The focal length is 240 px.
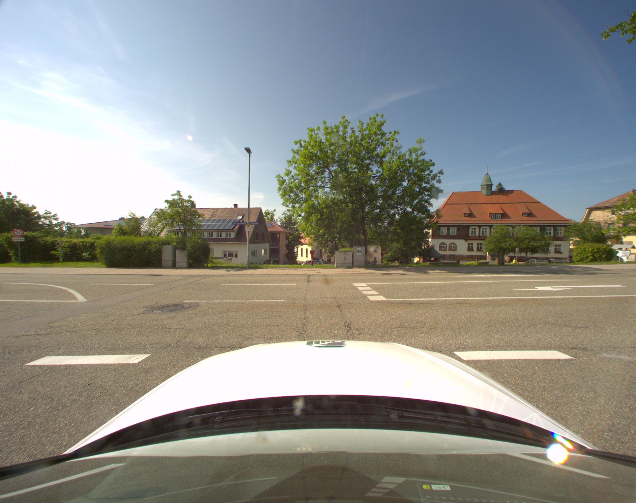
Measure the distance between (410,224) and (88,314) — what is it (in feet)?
50.9

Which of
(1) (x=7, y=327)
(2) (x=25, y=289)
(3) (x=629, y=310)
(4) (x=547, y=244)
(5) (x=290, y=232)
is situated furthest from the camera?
(5) (x=290, y=232)

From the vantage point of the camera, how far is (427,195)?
18.9m

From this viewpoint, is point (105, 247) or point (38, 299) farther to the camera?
point (105, 247)

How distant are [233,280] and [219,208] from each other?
123 feet

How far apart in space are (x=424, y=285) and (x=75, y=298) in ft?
39.2

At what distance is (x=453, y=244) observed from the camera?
56185 mm

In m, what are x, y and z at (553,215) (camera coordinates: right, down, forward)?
(50.44, -7.54, 51.90)

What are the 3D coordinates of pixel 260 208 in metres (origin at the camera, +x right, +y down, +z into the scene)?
(-11.23, -7.50, 43.53)

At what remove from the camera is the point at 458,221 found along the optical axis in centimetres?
5543

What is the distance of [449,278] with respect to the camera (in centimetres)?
1148

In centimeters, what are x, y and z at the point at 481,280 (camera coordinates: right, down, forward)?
(701, 134, 1053)

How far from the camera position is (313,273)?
13.4 meters

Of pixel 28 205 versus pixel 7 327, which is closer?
pixel 7 327

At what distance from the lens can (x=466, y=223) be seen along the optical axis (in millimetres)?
54599

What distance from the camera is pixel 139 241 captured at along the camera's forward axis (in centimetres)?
1625

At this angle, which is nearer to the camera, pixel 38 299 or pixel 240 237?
pixel 38 299

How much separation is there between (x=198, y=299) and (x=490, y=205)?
2644 inches

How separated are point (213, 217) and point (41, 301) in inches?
1519

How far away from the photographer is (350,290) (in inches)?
330

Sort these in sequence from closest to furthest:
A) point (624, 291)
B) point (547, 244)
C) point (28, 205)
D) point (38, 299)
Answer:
1. point (38, 299)
2. point (624, 291)
3. point (28, 205)
4. point (547, 244)

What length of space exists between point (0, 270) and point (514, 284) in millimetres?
32995

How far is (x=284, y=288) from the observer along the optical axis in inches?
353
